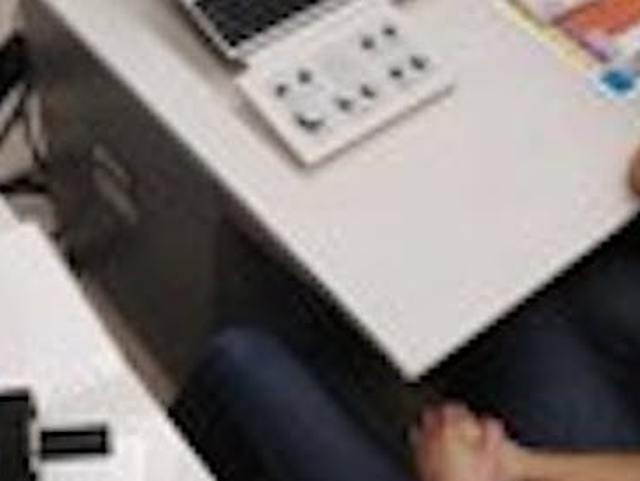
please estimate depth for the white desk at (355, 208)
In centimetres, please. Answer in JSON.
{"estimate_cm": 196}
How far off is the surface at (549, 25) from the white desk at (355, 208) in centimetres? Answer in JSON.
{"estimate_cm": 35}
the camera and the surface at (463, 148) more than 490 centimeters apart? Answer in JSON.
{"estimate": false}
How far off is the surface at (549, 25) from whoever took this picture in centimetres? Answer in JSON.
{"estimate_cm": 211}
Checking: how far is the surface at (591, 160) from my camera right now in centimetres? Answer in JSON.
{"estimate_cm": 199}
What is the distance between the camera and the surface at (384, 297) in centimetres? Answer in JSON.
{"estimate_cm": 188}
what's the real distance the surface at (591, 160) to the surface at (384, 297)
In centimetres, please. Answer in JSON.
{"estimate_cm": 30}
